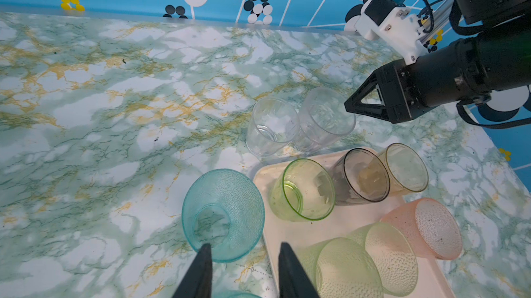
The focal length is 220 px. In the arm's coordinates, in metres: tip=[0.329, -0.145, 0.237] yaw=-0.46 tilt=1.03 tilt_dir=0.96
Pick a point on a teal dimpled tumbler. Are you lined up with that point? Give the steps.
Teal dimpled tumbler: pixel (223, 215)
Going straight down, the gripper lands at: (198, 266)
Gap right in the picture ≈ 0.030 m
Gap up in the picture ≈ 0.059 m
Picture right, in the arm's axes = (cos(yaw), sin(yaw)) = (cos(-0.46), sin(-0.46)) = (0.896, -0.444)
Picture up, in the arm's axes = (-sin(yaw), cos(yaw)) = (0.444, 0.896)
Move = gap right × picture right + gap up × picture up = 0.030 × (0.896, -0.444) + 0.059 × (0.444, 0.896) = (0.053, 0.040) m
New position = tip + move = (0.329, -0.145) + (0.053, 0.040) = (0.382, -0.105) m
Length of the move = √(0.053² + 0.040²) = 0.066 m
Lined up (within 0.02 m)? 0.066 ≥ 0.02, so no
